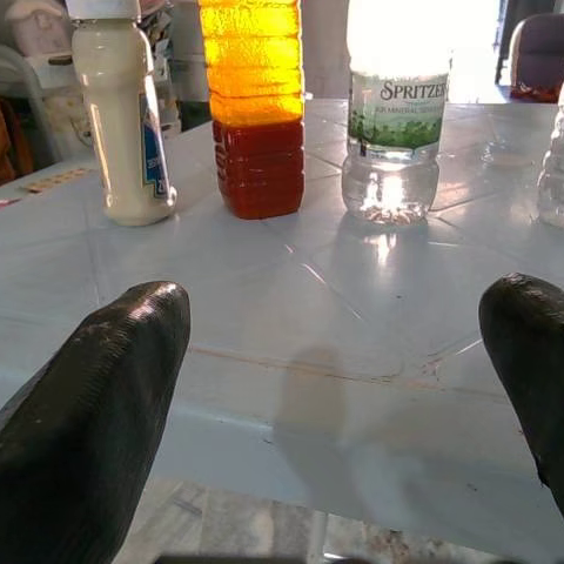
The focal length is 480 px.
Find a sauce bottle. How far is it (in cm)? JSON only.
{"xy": [113, 64], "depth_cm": 26.4}
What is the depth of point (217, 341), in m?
0.202
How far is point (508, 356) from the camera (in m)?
0.088
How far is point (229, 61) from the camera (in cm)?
27.7
